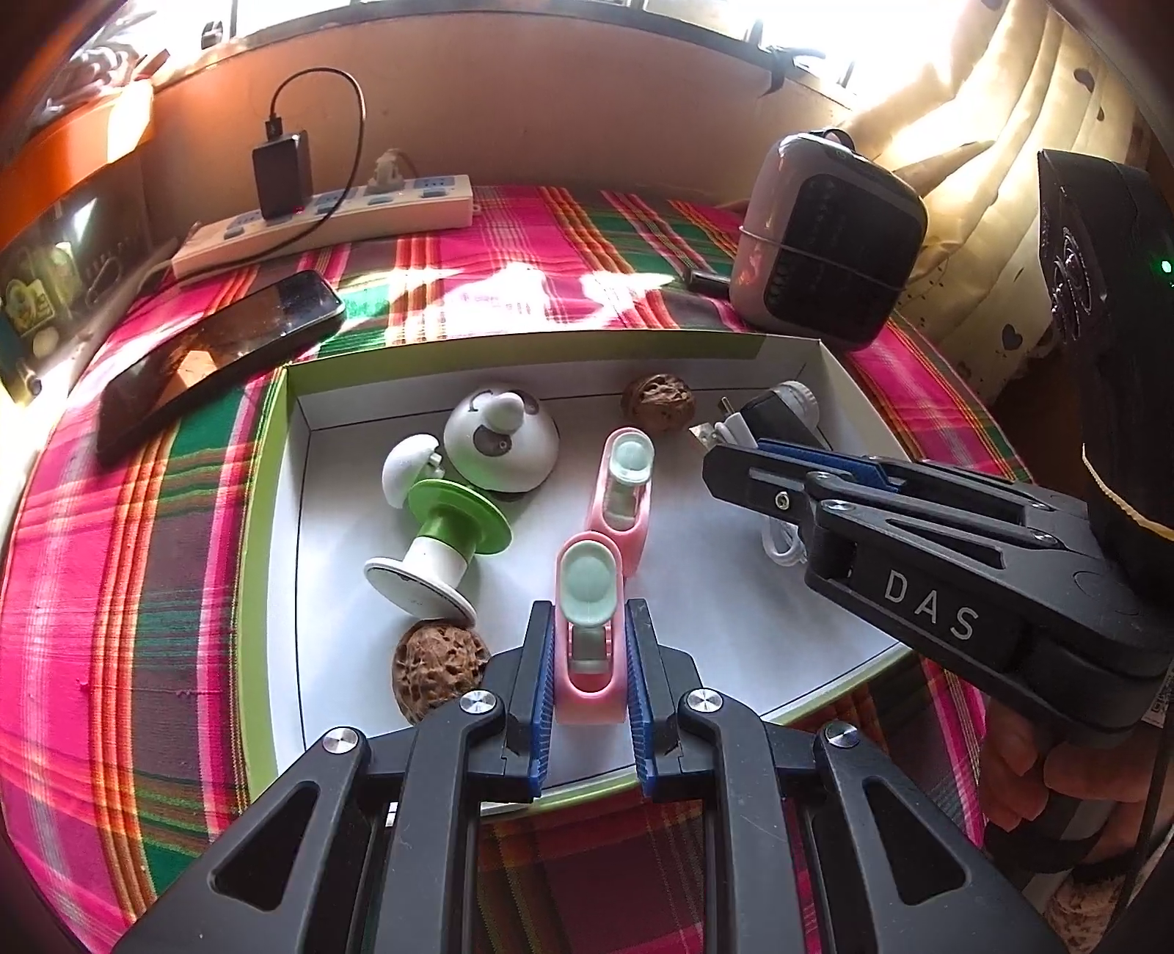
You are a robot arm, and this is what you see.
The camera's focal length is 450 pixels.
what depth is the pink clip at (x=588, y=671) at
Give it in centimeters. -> Approx. 10.3 centimeters
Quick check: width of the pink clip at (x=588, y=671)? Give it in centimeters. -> Approx. 1.7 centimeters
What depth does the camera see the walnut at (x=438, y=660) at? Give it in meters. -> Approx. 0.095 meters
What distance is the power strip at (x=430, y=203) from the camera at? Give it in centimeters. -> Approx. 26.0 centimeters
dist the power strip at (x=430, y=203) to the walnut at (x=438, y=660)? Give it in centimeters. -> Approx. 30.8 centimeters
